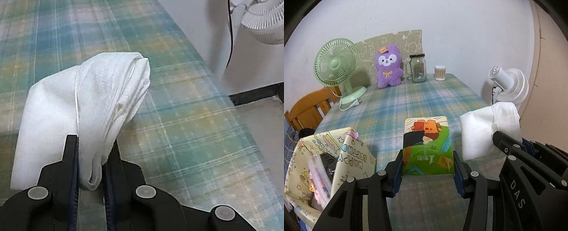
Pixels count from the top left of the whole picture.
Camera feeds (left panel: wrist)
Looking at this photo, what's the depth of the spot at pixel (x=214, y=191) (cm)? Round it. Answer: About 20 centimeters from the camera.
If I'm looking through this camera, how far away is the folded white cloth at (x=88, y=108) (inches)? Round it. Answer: The folded white cloth at (x=88, y=108) sits about 5 inches away.
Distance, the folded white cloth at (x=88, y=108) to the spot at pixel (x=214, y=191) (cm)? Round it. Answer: Best guess: 14 centimeters.
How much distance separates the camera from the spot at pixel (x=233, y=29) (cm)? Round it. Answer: Its depth is about 63 centimeters.
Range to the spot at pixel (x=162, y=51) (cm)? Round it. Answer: Estimated at 32 centimeters.
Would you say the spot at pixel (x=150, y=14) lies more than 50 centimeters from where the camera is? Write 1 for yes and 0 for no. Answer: 0
